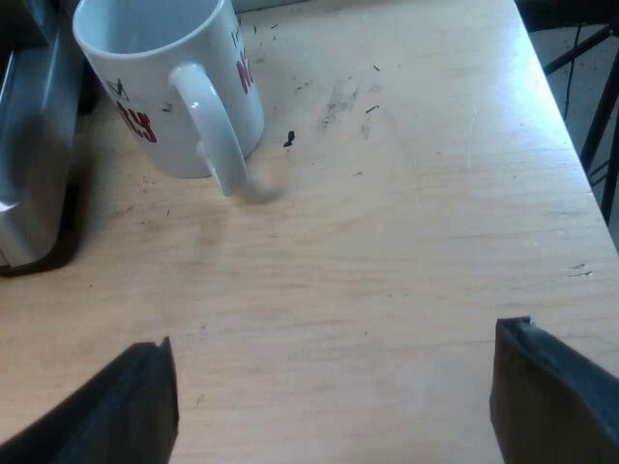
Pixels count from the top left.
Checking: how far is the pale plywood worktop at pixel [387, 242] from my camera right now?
0.321 m
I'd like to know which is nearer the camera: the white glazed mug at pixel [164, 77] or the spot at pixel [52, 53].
the white glazed mug at pixel [164, 77]
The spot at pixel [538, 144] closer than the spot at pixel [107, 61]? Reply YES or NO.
NO
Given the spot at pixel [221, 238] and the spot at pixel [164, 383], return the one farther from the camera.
the spot at pixel [221, 238]
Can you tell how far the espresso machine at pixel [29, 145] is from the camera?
0.325 m
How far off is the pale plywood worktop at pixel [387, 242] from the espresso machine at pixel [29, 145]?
0.202 m
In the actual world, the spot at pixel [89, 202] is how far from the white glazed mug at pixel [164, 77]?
0.112 m
